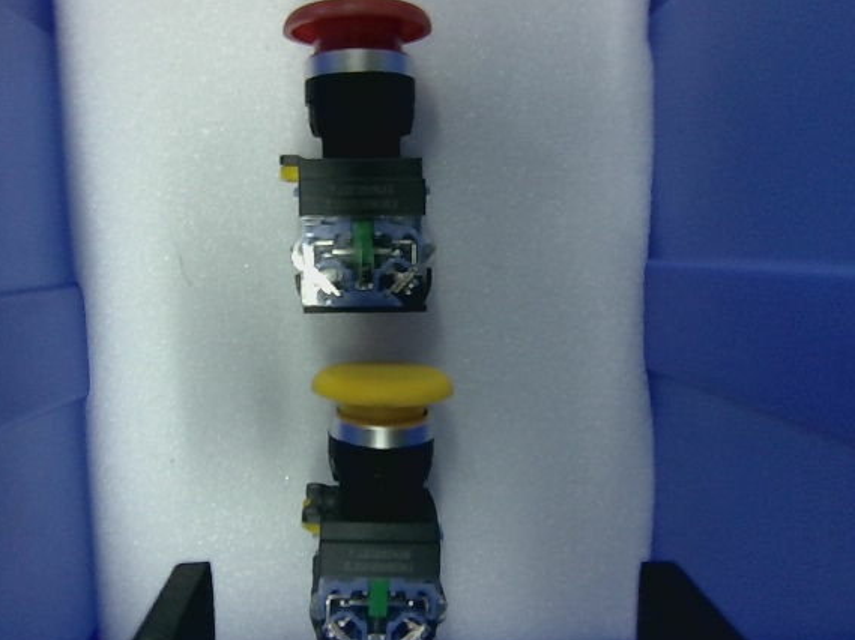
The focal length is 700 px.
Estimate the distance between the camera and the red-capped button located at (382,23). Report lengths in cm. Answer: approx. 16.8 cm
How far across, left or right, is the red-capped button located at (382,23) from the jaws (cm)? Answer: 1.1 cm to the left
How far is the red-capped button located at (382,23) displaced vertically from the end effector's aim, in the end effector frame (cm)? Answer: 12.9 cm up
